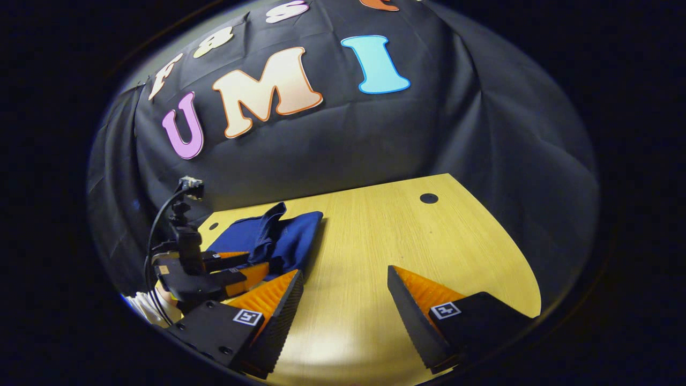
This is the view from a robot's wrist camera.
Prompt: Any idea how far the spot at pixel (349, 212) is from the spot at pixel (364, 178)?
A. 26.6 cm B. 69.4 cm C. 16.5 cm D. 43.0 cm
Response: C.

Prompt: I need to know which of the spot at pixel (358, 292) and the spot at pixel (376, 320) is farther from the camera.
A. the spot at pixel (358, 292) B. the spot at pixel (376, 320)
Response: A.

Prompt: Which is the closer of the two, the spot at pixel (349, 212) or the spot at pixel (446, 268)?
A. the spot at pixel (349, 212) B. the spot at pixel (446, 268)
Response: B.

